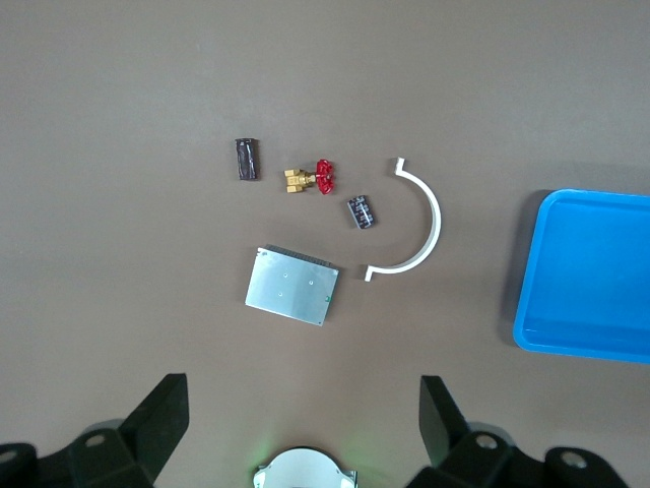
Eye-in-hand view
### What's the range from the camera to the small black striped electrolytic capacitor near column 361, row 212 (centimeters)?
Approximately 60.8 centimeters

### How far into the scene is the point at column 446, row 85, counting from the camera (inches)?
Approximately 22.9 inches

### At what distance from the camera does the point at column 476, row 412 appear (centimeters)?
Approximately 69.8 centimeters

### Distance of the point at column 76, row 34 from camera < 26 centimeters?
No

